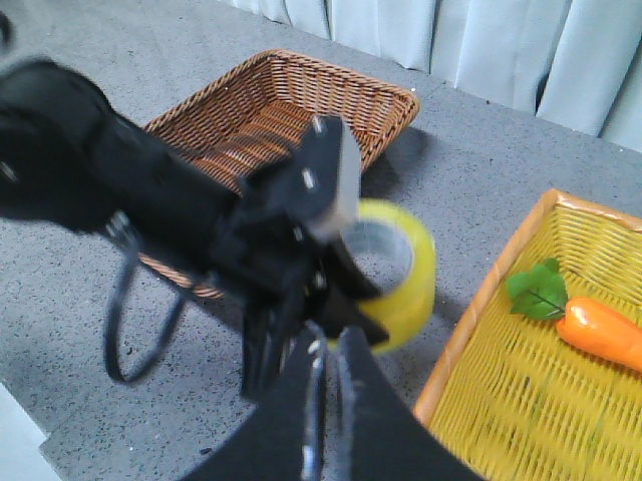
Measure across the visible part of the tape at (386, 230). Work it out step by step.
Physical size ≈ 10.8 cm
Edges: (379, 201), (411, 338)
Size in pixels = sqrt((411 - 379)^2 + (338 - 201)^2) = 141 px
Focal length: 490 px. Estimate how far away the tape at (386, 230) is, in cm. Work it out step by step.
Depth = focal length * physical size / size in pixels = 490 * 10.8 / 141 = 37.5 cm
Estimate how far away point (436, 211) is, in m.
0.531
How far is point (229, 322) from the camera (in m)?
0.452
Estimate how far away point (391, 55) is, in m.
0.728
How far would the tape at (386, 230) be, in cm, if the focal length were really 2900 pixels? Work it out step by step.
Depth = focal length * physical size / size in pixels = 2900 * 10.8 / 141 = 222.1 cm
